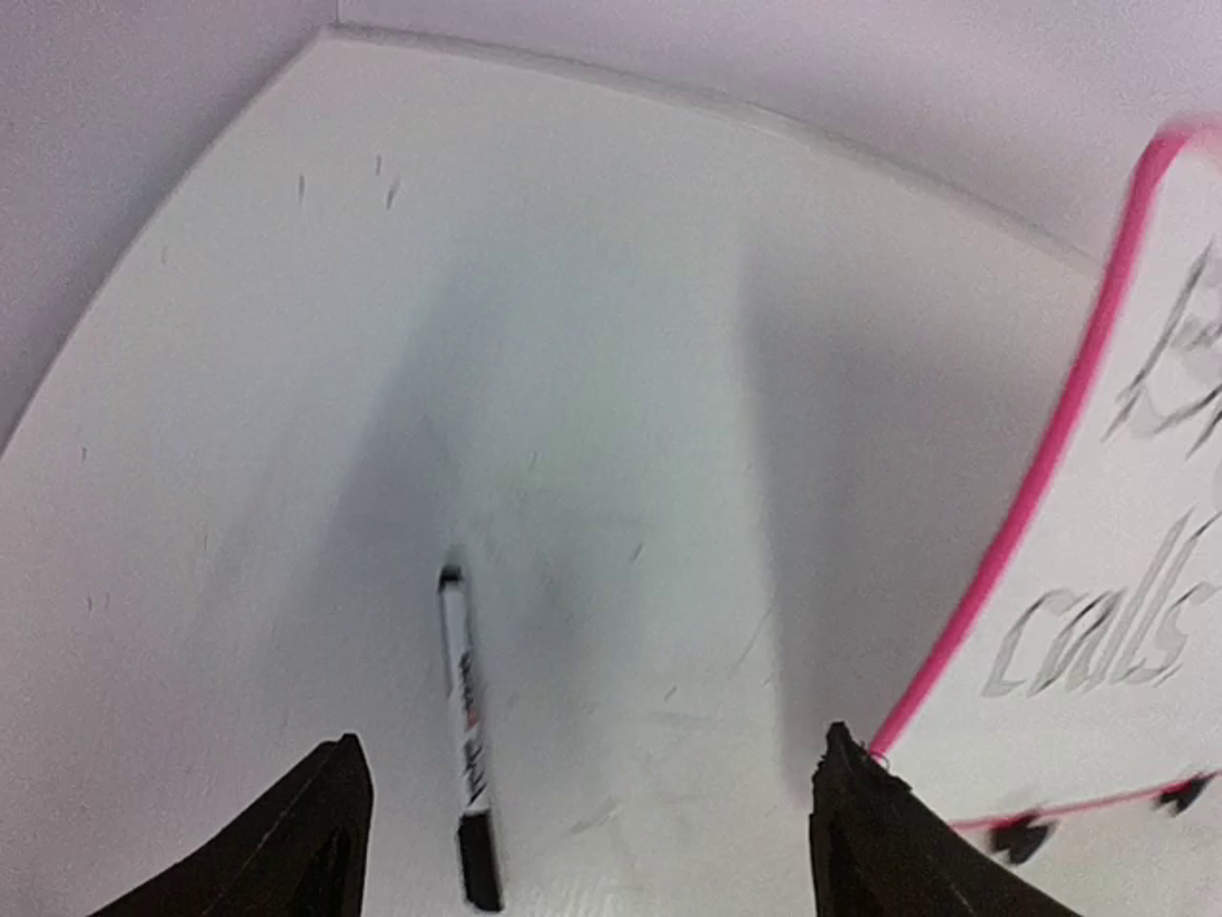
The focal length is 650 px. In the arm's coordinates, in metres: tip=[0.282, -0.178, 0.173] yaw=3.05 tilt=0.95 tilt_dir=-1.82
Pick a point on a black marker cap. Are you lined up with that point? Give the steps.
Black marker cap: at (478, 851)
Spot straight below the gripper: (503, 766)
Error right in the image ≈ -0.010 m
Error up in the image ≈ -0.038 m
Image right, in the arm's axes = (cos(yaw), sin(yaw)) = (cos(3.05), sin(3.05)) = (-0.996, 0.091)
Image up, in the arm's axes = (-sin(yaw), cos(yaw)) = (-0.091, -0.996)
Move = error right × image right + error up × image up = -0.010 × (-0.996, 0.091) + (-0.038) × (-0.091, -0.996) = (0.013, 0.037) m
New position = tip + move = (0.282, -0.178) + (0.013, 0.037) = (0.295, -0.141) m
Length of the move = √(0.013² + 0.037²) = 0.039 m
Lined up (within 0.02 m)? 0.039 ≥ 0.02, so no
